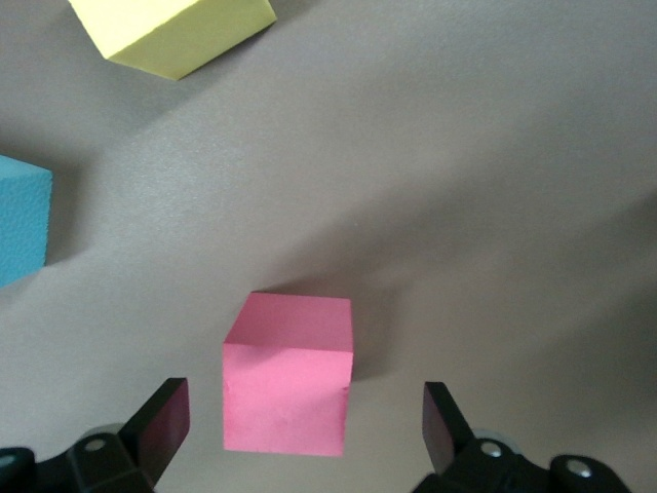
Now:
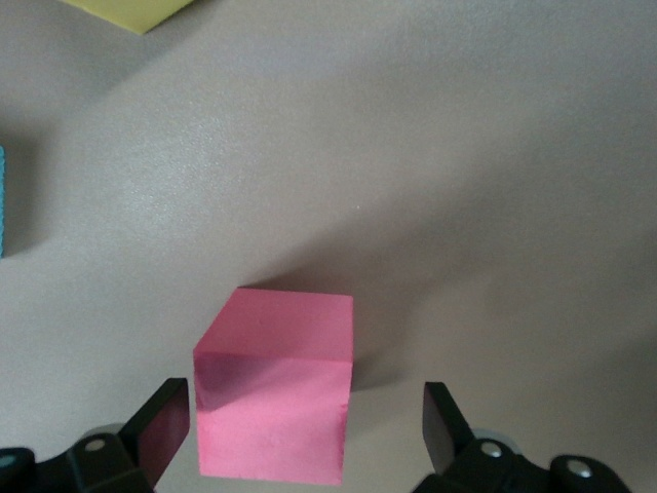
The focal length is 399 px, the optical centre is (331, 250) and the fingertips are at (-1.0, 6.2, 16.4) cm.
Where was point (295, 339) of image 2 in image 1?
[303, 335]
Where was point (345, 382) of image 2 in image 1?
[347, 369]
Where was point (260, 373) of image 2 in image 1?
[275, 363]
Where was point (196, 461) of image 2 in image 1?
[221, 437]
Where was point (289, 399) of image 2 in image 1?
[299, 384]
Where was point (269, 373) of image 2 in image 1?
[283, 363]
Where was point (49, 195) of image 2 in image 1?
[89, 212]
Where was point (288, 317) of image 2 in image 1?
[297, 317]
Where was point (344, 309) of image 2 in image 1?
[343, 310]
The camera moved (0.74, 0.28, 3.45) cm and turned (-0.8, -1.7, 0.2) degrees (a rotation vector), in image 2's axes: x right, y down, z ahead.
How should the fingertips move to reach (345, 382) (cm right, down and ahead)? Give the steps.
Match in image 1: (347, 369)
Lens distortion: small
Without the rotation = (347, 369) rotated by (0.8, 1.7, -0.2) degrees = (359, 363)
Parallax in y = 363 - 382 = -19 px
Pixels from centre = 363 - 250 = 113 px
Depth = (focal length * move down - pixels from centre * move ahead) / parallax = (399 * 0.28 - 113 * 3.45) / (-19) = (111.72 - 389.85) / (-19) = -278.13 / (-19) = 14.6 cm
Right of the camera = (x - centre x) * depth / focal length = (345 - 331) * 14.6 / 399 = 0.5 cm
Down from the camera = (y - centre y) * depth / focal length = (382 - 250) * 14.6 / 399 = 4.8 cm
From the fingertips = (right, down, depth) - fingertips = (0.5, 4.8, 14.6) - (-1.0, 6.2, 16.4) = (1.5, -1.4, -1.8) cm
Is that point where the fingertips would close? maybe
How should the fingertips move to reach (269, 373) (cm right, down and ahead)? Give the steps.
Match in image 1: (283, 363)
Lens distortion: small
Without the rotation = (283, 363) rotated by (0.8, 1.7, -0.2) degrees = (296, 357)
Parallax in x = 296 - 269 = 27 px
Pixels from centre = 296 - 331 = -35 px
Depth = (focal length * move right - pixels from centre * move ahead) / parallax = (399 * 0.74 - (-35) * 3.45) / 27 = (295.26 - (-120.75)) / 27 = 416.01 / 27 = 15.4 cm
Right of the camera = (x - centre x) * depth / focal length = (269 - 331) * 15.4 / 399 = -2.4 cm
Down from the camera = (y - centre y) * depth / focal length = (373 - 250) * 15.4 / 399 = 4.7 cm
From the fingertips = (right, down, depth) - fingertips = (-2.4, 4.7, 15.4) - (-1.0, 6.2, 16.4) = (-1.4, -1.5, -1.0) cm
Is that point where the fingertips would close? maybe
